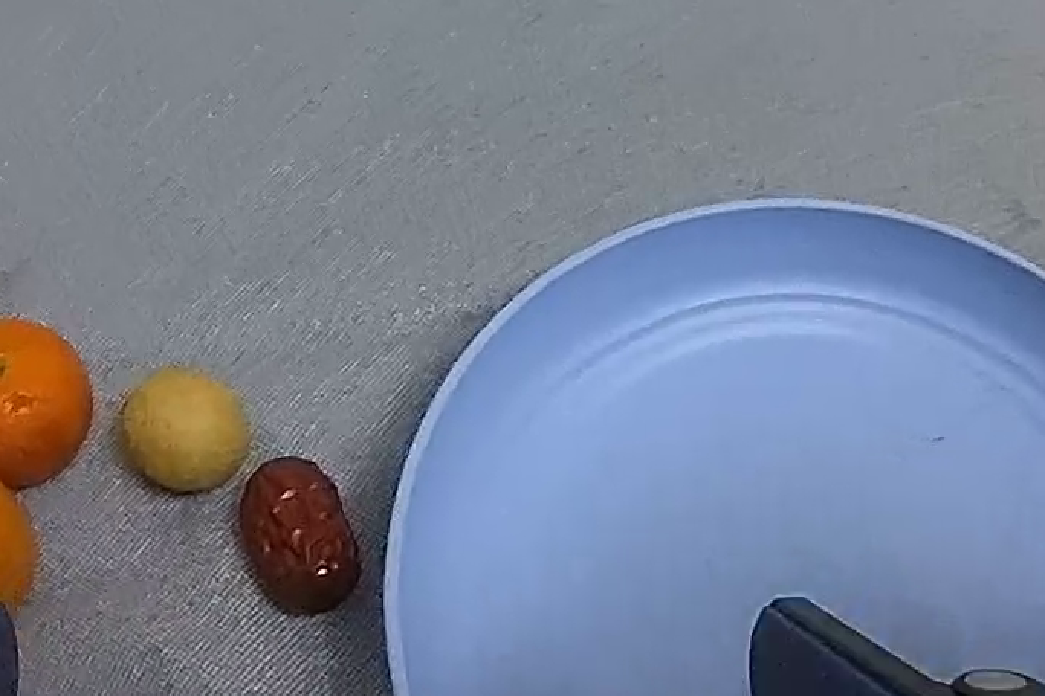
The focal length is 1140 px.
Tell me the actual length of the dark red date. Approximately 3.4 centimeters.
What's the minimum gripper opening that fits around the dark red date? Around 2.3 centimeters across.
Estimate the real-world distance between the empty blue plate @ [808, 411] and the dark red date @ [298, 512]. Straight line: 12.1 centimeters.
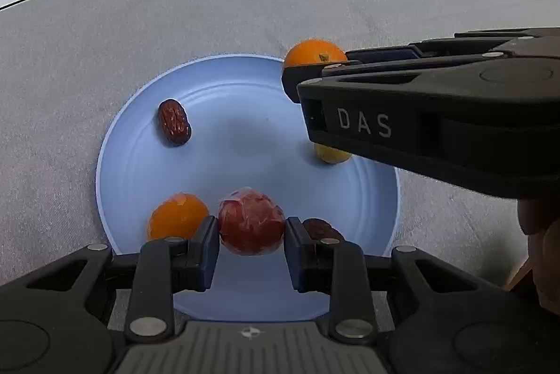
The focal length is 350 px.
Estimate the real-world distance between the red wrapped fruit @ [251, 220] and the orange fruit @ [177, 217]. Straight line: 6.3 centimeters.
